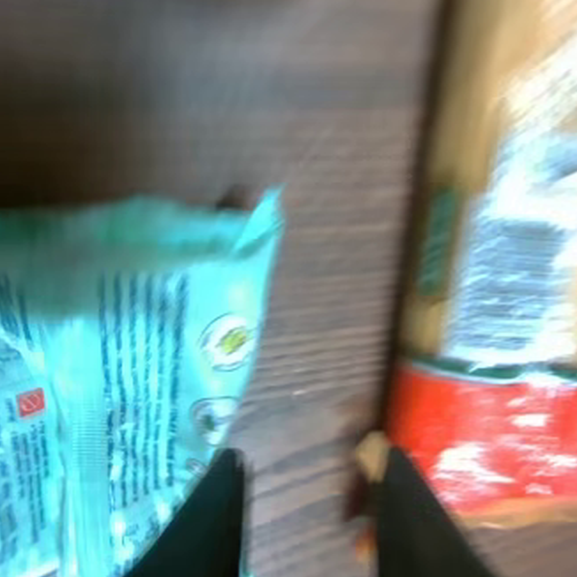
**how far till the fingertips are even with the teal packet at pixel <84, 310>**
2.6 centimetres

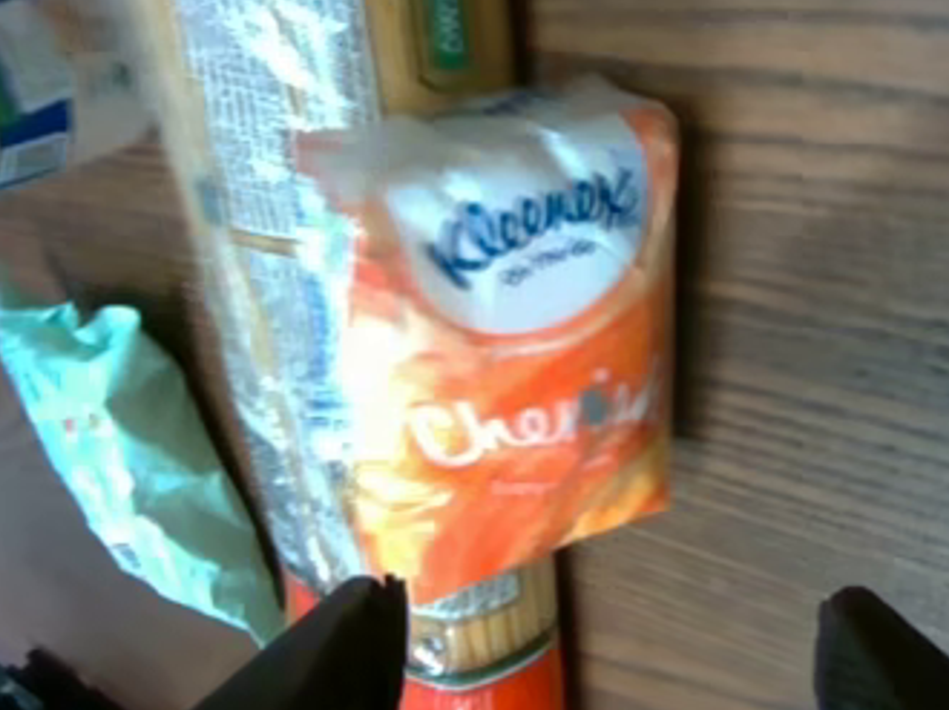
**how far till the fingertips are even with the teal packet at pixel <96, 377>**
14.2 centimetres

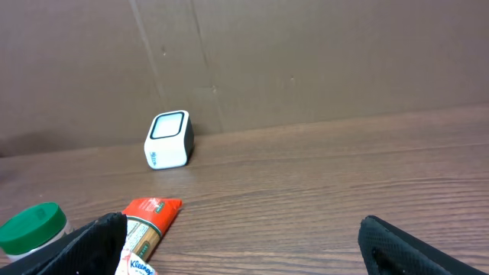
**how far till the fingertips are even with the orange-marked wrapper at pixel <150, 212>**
20.6 centimetres

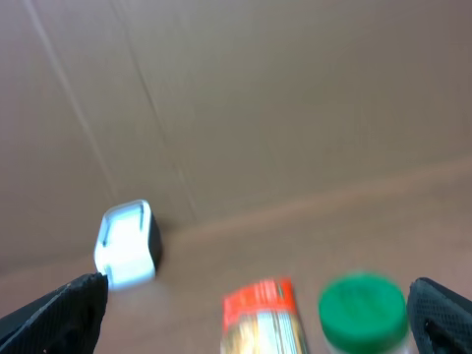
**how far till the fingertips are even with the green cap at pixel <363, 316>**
9.5 centimetres

